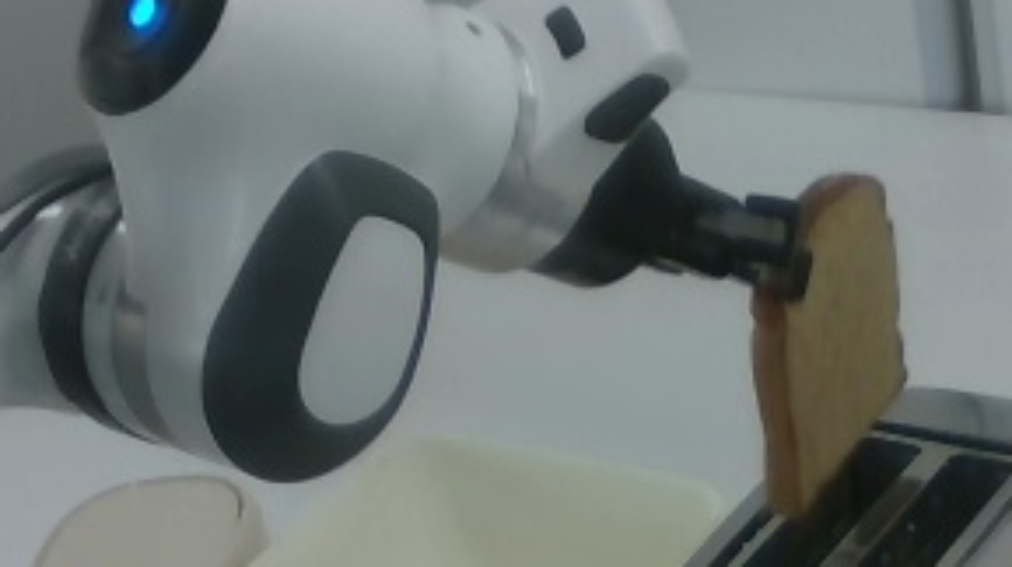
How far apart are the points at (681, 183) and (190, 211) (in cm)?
22.4
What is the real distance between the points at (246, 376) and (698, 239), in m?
0.227
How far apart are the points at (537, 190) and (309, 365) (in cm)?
12.3
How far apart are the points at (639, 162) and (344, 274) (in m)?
0.166
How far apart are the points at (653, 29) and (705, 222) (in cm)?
11.3
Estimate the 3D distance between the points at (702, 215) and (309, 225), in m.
0.208
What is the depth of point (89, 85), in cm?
68.0
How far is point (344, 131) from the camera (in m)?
0.686
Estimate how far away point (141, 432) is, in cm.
73.3
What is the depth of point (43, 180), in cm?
76.1
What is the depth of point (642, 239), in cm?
81.5
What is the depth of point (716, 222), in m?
0.836
